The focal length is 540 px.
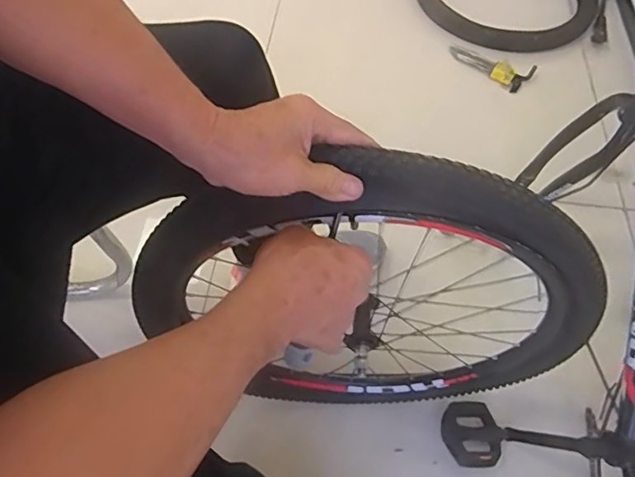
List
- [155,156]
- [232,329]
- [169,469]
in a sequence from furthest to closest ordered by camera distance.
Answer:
[155,156], [232,329], [169,469]

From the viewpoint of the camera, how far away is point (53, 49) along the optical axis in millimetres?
331

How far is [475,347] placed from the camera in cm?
70.1

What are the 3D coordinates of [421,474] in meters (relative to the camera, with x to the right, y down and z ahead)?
(0.154, 0.348, 0.789)

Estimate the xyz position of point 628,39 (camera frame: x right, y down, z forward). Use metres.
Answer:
(0.779, -0.498, 1.339)

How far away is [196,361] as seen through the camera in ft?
0.997

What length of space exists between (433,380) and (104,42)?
62.6 cm

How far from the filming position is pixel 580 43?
136.4 centimetres

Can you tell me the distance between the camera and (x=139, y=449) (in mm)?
259

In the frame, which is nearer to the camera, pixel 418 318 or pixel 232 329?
pixel 232 329

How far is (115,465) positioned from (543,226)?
37.3cm

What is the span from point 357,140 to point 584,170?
56.2 centimetres

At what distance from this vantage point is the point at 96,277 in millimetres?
866

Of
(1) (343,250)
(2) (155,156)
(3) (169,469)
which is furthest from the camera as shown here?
(2) (155,156)

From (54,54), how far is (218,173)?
13.0cm

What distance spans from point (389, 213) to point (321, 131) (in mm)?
91

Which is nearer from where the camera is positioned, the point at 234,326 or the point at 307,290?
the point at 234,326

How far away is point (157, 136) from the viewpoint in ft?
1.281

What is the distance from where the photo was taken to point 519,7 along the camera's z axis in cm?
145.6

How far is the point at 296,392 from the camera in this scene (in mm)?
821

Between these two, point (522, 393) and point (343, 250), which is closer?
point (343, 250)

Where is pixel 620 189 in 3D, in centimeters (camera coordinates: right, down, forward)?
(61.8, -10.0, 109.2)

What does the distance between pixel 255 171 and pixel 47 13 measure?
0.528 ft
